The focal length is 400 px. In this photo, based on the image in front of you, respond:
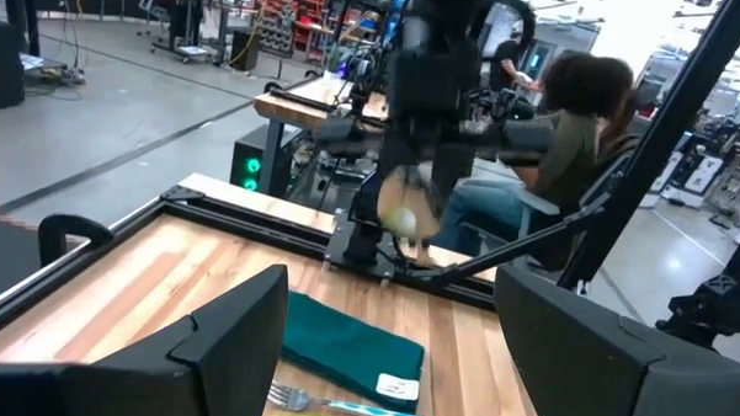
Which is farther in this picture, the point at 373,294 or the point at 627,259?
the point at 627,259

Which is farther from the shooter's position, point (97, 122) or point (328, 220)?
point (97, 122)

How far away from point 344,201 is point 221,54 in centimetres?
389.9

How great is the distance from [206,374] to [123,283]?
575mm

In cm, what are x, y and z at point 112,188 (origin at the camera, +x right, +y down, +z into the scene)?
(-154.7, -11.4, 235.6)

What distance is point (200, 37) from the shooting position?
5.420m

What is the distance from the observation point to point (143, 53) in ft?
17.070

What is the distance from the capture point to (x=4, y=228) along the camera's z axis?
1.784 metres

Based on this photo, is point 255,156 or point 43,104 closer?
point 255,156

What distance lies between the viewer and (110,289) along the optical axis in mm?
520

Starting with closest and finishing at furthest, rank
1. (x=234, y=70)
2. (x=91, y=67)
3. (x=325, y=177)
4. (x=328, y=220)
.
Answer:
(x=328, y=220) → (x=325, y=177) → (x=91, y=67) → (x=234, y=70)

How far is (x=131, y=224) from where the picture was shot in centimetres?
63.3

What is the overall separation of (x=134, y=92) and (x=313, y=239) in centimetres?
406.4

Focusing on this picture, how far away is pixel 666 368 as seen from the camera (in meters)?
0.057

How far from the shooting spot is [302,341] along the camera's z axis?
51.2cm

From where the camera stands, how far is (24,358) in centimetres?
40.6

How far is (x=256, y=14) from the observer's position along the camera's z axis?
16.895 feet

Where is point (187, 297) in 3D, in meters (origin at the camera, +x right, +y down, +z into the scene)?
(-0.255, 0.125, 0.548)

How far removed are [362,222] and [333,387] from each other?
0.282 metres

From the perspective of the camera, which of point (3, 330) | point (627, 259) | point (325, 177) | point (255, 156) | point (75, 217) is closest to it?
point (3, 330)

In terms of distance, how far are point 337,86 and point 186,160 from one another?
4.696 ft

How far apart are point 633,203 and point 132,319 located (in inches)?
28.57

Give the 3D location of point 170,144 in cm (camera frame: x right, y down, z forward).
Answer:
(-157.6, -50.0, 311.9)
